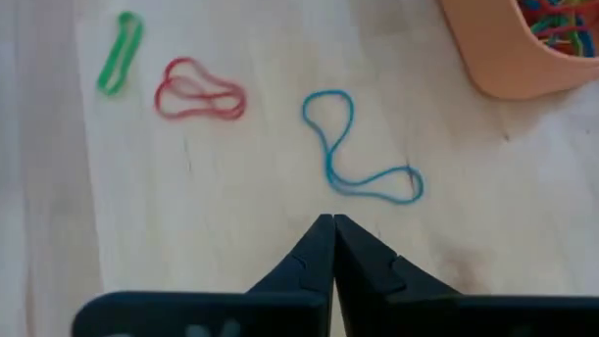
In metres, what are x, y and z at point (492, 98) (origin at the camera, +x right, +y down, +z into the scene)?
(0.159, -0.058, 0.257)

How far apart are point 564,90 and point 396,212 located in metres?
0.180

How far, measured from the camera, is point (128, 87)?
26.2cm

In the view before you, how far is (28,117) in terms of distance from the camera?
0.255 meters

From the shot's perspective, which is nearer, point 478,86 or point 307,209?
point 307,209

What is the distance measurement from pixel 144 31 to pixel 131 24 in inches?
0.56

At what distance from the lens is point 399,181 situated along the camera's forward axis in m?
0.240

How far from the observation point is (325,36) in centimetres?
27.3

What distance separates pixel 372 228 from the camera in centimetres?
23.1

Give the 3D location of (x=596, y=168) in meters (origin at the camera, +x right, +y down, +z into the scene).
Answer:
(0.232, 0.000, 0.241)

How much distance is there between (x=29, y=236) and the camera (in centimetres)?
23.1

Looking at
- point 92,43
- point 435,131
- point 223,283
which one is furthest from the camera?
point 92,43

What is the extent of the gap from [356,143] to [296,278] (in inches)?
7.66

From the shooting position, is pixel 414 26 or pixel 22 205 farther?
pixel 414 26

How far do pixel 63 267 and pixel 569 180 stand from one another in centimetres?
38.2

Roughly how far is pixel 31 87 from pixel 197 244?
7.54 inches

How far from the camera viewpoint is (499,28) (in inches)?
8.13

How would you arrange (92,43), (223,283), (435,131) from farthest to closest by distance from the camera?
(92,43) → (435,131) → (223,283)

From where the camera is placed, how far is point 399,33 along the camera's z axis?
0.898 feet

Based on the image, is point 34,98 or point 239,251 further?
point 34,98

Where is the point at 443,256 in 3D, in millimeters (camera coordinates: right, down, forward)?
(104, 64, 225)

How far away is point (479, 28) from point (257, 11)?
17.9cm

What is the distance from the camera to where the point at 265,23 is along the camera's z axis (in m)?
0.277
